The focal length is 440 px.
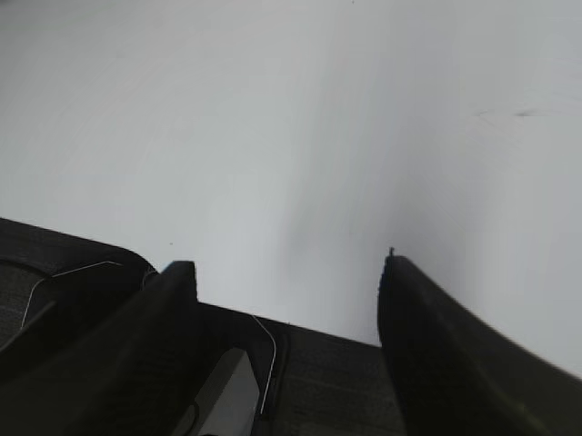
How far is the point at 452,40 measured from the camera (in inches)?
12.69

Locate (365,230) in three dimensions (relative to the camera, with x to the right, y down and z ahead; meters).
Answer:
(0.052, 0.021, 0.319)

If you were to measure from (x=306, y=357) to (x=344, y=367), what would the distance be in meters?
0.088

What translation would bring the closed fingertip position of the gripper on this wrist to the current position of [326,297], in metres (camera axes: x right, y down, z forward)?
(0.025, 0.043, 0.197)

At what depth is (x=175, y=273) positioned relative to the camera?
107mm

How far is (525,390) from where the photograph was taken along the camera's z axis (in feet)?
0.211

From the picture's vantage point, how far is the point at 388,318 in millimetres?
111

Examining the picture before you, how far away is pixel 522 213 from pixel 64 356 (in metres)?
0.309

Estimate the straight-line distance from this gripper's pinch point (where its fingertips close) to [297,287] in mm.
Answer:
202

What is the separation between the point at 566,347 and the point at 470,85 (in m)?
0.192

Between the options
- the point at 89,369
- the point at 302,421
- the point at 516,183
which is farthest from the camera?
the point at 302,421

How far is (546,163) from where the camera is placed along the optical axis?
12.36 inches

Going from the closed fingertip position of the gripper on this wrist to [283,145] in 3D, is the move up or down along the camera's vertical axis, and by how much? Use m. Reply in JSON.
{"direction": "up", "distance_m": 0.066}

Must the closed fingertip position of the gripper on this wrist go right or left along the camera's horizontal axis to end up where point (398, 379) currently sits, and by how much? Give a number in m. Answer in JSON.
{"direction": "right", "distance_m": 0.026}

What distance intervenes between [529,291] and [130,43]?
33.8cm

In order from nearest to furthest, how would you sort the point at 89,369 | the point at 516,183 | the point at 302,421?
the point at 89,369
the point at 516,183
the point at 302,421

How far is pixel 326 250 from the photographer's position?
32.0 cm

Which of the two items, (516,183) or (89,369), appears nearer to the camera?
(89,369)

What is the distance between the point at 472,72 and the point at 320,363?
2.773 feet

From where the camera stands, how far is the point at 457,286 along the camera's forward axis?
0.313 metres

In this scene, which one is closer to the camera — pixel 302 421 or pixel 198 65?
pixel 198 65

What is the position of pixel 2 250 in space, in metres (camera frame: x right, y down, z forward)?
(-0.708, 0.119, 1.096)

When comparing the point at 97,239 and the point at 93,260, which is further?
the point at 93,260

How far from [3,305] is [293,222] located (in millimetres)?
1083

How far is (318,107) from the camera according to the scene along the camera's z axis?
326mm

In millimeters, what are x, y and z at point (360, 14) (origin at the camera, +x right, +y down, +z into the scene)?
(49, -137, 327)

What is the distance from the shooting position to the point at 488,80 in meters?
0.319
